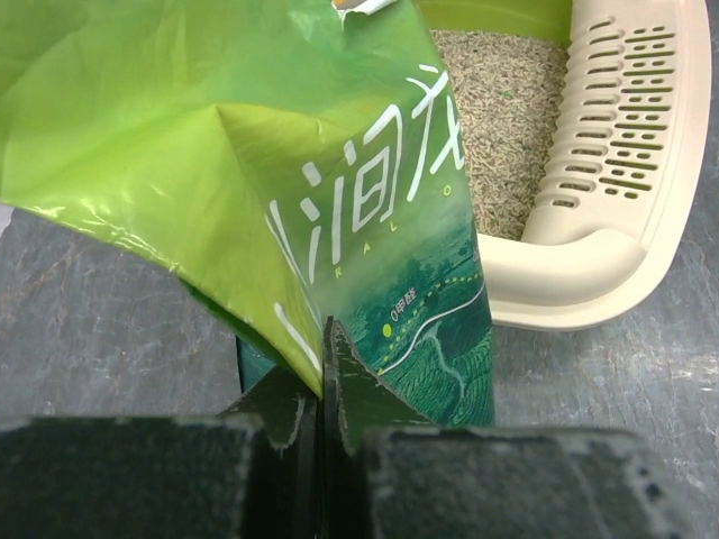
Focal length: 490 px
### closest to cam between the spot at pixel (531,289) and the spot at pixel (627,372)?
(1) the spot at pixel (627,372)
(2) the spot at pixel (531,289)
2

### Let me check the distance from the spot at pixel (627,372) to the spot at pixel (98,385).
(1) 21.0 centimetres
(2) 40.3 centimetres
2

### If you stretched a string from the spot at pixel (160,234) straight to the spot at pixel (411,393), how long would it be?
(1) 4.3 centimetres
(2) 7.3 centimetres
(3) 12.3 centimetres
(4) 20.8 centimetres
3

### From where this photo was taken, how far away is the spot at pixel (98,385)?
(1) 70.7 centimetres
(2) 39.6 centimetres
2

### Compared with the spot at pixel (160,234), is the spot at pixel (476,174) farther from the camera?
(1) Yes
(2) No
1

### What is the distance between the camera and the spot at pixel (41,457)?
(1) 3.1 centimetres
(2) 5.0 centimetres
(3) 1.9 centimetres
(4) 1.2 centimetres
1

